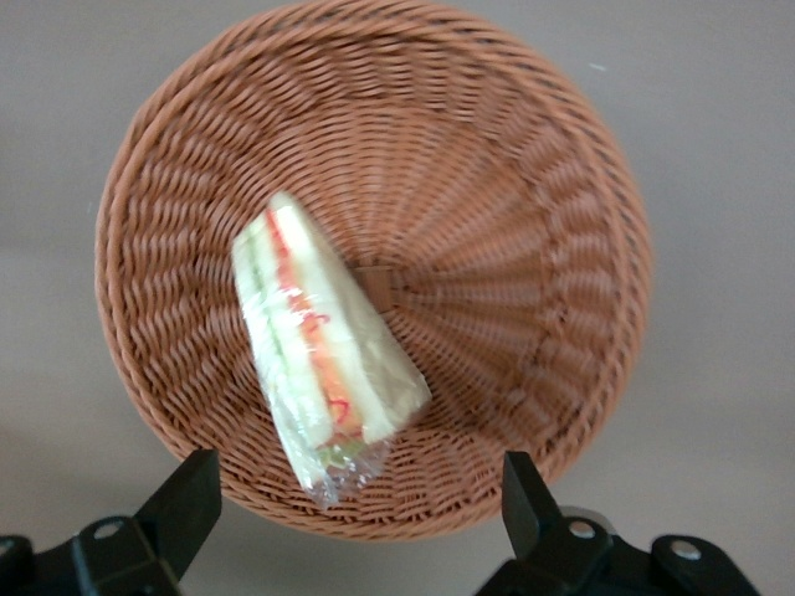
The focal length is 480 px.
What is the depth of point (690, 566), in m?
0.091
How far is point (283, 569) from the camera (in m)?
0.357
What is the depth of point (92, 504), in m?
0.350
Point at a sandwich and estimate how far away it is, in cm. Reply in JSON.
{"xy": [322, 361], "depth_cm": 20.5}
